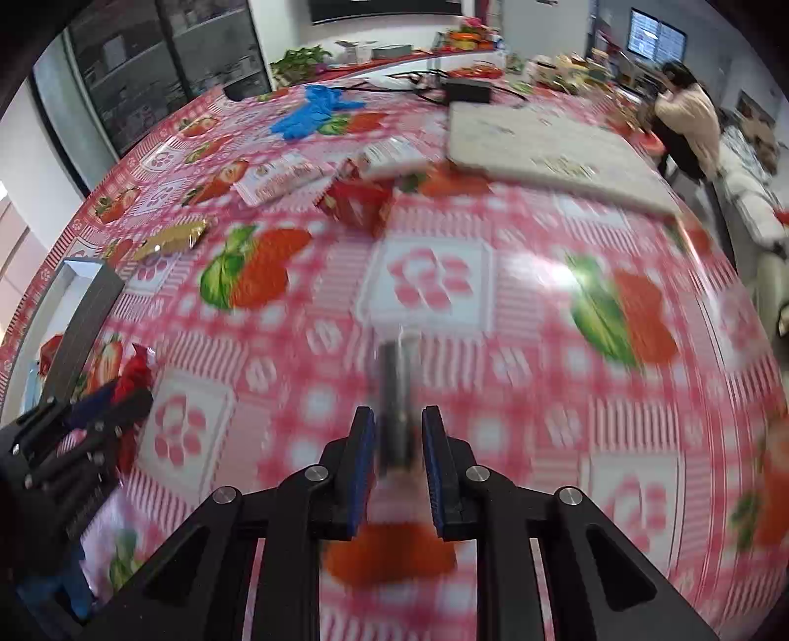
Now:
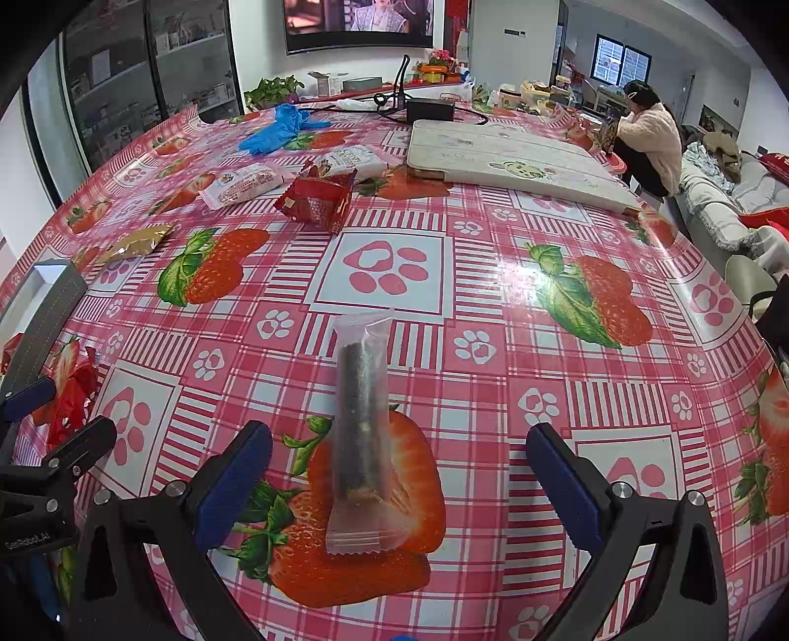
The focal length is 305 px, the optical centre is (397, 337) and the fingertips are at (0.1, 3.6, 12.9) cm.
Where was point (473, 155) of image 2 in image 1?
[514, 147]
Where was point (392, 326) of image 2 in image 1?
[435, 342]
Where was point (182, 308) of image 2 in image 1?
[228, 314]
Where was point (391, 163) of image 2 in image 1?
[431, 158]
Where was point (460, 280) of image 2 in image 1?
[500, 294]
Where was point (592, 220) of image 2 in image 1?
[631, 226]
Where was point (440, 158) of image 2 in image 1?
[481, 150]
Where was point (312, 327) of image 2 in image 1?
[360, 341]
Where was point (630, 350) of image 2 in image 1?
[653, 372]
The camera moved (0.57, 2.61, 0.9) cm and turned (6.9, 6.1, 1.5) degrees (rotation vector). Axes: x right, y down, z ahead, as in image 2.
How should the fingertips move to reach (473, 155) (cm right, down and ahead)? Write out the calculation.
Same point in image 1: (514, 147)
Lens distortion: too large to triangulate
Depth ≈ 25.3 cm
Right of the camera ≈ 7.4 cm
Down from the camera ≈ -17.8 cm
From the fingertips = (right, down, depth) − fingertips = (7.4, -17.8, 25.3) − (0.1, 3.6, 12.9) = (7.3, -21.4, 12.4) cm
Between the fingers? no
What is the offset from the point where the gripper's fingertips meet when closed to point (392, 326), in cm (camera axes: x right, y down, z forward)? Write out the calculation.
Same point in image 1: (435, 342)
Lens distortion: small
With the camera's turn undone = (435, 342) rotated by (-6.9, -6.1, -1.5) degrees = (403, 378)
Disparity in y = 378 − 326 = 52 px
Pixels from centre = 378 − 337 = 41 px
Depth = (focal length × move down − pixels from centre × move ahead) ÷ disparity = (305 × 2.61 − 41 × 0.9) ÷ 52 = (796.05 − 36.9) ÷ 52 = 759.15 ÷ 52 = 14.6 cm
Right of the camera = (x − centre x) × depth ÷ focal length = (392 − 397) × 14.6 ÷ 305 = -0.2 cm
Down from the camera = (y − centre y) × depth ÷ focal length = (326 − 337) × 14.6 ÷ 305 = -0.5 cm
From the fingertips = (right, down, depth) − fingertips = (-0.2, -0.5, 14.6) − (0.1, 3.6, 12.9) = (-0.3, -4.1, 1.7) cm
Between the fingers? no
